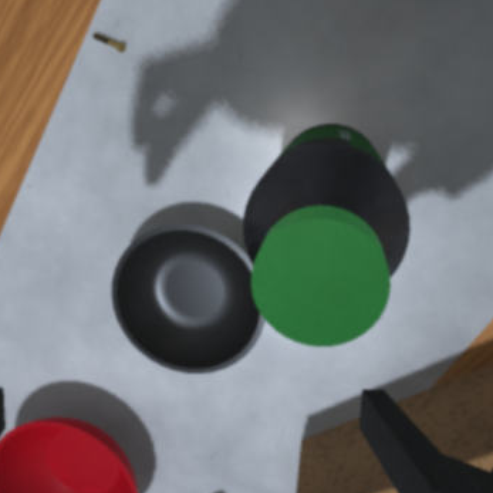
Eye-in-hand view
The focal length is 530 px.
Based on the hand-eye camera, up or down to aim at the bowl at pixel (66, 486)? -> down
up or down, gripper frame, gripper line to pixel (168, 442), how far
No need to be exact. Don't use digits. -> four inches down
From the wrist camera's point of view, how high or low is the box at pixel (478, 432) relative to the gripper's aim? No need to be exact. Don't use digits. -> two inches down
